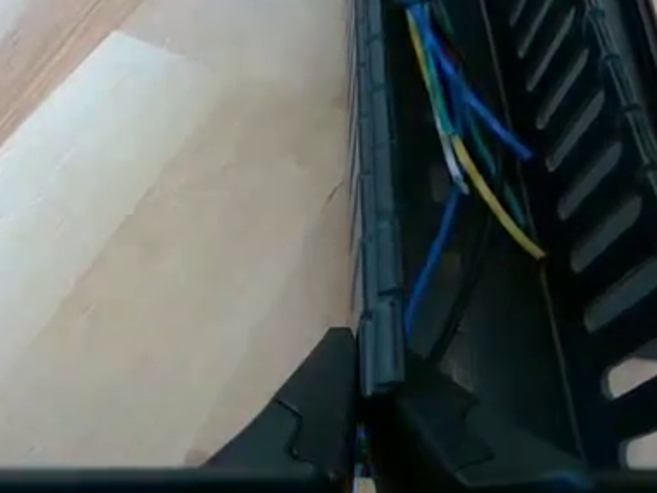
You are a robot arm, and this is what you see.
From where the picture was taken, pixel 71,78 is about 19 cm away.
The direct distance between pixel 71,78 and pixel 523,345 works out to 17 cm.
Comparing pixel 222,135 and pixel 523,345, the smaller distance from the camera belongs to pixel 523,345.
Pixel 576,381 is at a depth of 15 cm.
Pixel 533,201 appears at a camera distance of 17 cm.
